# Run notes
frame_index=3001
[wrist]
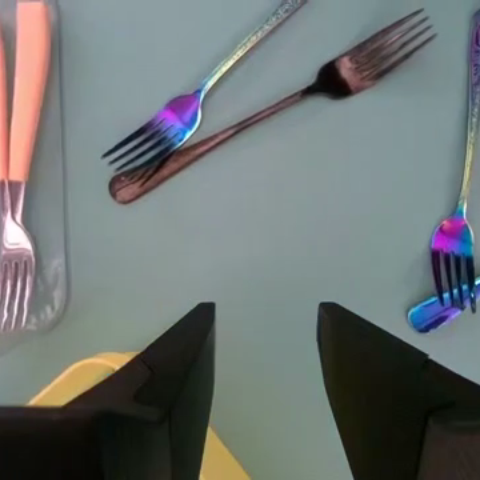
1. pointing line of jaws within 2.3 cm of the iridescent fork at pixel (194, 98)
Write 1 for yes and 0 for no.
0
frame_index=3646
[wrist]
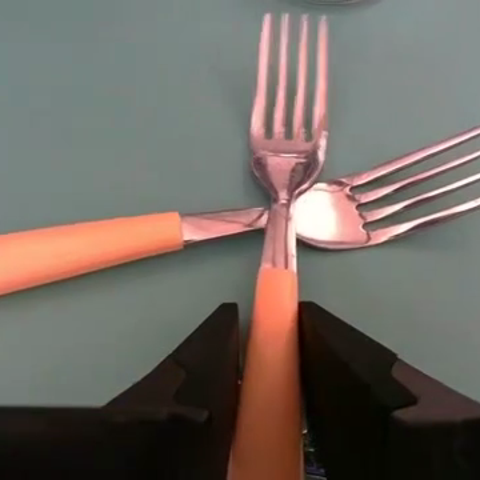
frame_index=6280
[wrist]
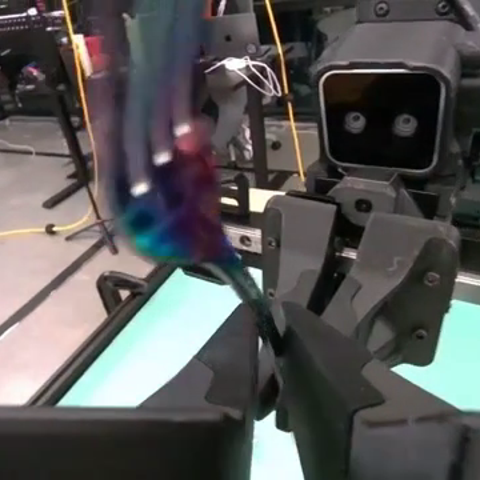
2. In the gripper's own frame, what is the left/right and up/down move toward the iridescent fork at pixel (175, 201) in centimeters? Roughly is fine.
Just 2 cm left and 4 cm up.
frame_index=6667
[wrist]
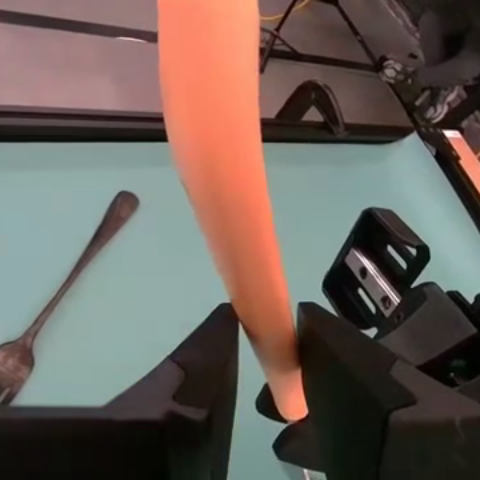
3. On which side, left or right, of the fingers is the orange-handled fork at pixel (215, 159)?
Should be left.
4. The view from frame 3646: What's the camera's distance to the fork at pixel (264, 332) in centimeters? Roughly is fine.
Depth: 10 cm.
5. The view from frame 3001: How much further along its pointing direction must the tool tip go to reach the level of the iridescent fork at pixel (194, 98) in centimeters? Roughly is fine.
Approximately 18 cm.
